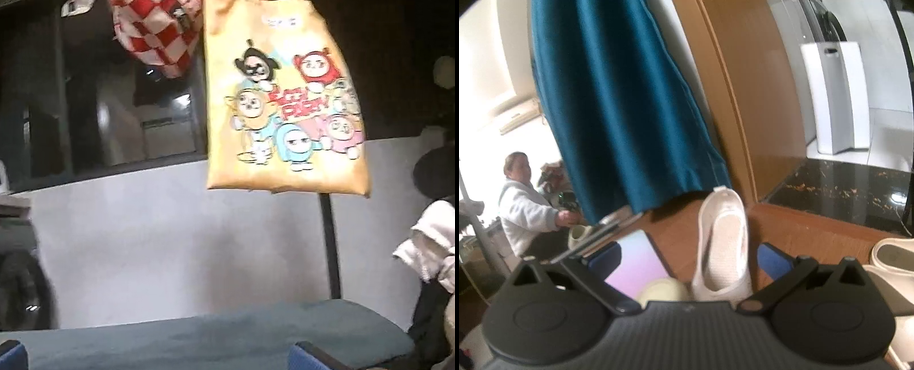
[INFO] range to the teal-cushioned bench seen at (156,345): 0.49 m
[INFO] d(the surface at (451,343), the surface at (129,87)): 1.94 m
[INFO] depth reading for the surface at (243,264): 1.84 m
[INFO] distance camera to the surface at (129,87): 2.09 m
[INFO] the surface at (253,236) to the teal-cushioned bench seen at (156,345) dist: 1.39 m
[INFO] depth of the surface at (191,135): 2.05 m
